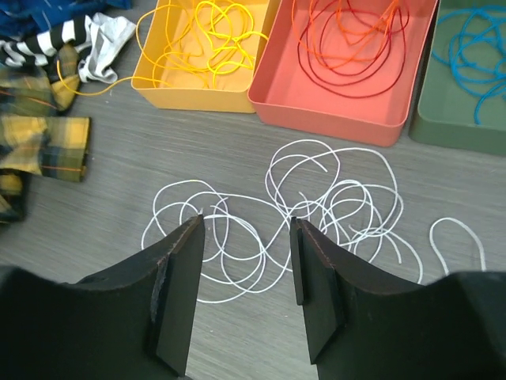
the yellow tray seen at (186, 94) distance along gripper axis ... 28.2 cm
the red tray seen at (287, 94) approach-axis distance ahead of gripper ... 29.2 cm
the yellow tray seen at (186, 94) side-to-side offset relative to the gripper ... Left: 8.9 cm
